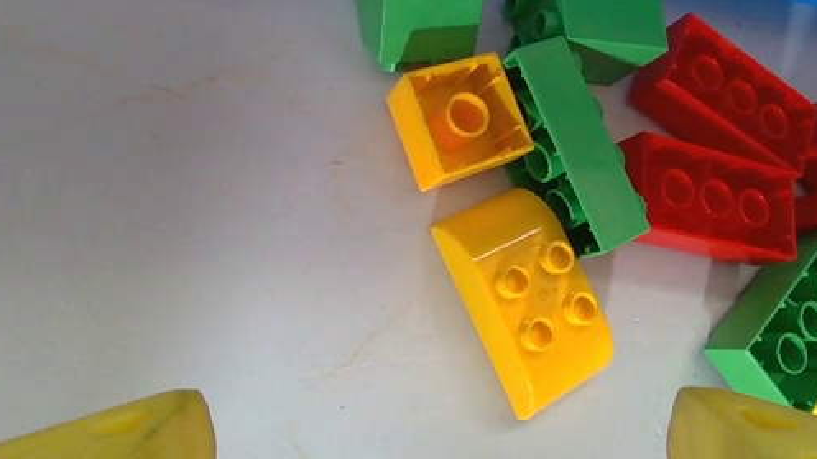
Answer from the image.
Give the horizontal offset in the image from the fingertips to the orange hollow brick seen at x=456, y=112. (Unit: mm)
Right 5 millimeters.

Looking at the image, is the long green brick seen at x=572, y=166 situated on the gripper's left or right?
Right.

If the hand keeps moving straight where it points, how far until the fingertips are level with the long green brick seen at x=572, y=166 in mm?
99 millimeters.

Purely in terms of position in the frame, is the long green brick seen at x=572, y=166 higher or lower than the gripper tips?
Higher.

